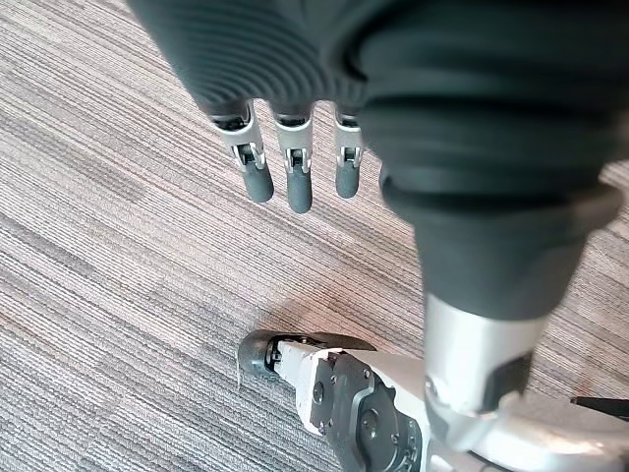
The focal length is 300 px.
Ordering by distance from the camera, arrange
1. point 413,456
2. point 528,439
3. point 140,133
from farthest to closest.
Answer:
point 140,133
point 413,456
point 528,439

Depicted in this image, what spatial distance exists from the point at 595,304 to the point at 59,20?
1120 millimetres

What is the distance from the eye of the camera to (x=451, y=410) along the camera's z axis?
88mm

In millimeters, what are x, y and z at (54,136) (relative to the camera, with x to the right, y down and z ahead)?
(-445, -179, 486)

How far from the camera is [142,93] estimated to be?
1.729 feet

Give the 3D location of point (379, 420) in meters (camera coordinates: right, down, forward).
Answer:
(0.032, 0.101, 0.170)

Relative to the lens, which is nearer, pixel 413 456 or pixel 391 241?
pixel 413 456

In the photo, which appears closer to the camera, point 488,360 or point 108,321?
point 488,360

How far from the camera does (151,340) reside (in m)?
0.431

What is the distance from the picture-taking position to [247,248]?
0.484 metres

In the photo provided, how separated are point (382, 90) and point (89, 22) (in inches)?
30.55

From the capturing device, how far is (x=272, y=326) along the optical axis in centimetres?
45.6

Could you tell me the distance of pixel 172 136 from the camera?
1.694 feet

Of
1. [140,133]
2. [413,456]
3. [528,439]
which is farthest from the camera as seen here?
[140,133]

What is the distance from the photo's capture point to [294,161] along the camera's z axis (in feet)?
0.561

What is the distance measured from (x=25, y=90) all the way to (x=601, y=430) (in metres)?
0.795

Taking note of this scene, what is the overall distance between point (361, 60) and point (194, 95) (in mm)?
53

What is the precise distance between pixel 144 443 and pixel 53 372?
15.9cm

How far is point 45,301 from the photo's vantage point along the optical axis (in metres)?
0.423

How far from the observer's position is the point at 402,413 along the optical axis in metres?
0.155

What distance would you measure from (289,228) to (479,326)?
450 millimetres

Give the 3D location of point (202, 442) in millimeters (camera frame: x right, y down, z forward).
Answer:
(-165, 269, 404)

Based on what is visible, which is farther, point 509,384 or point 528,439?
point 528,439
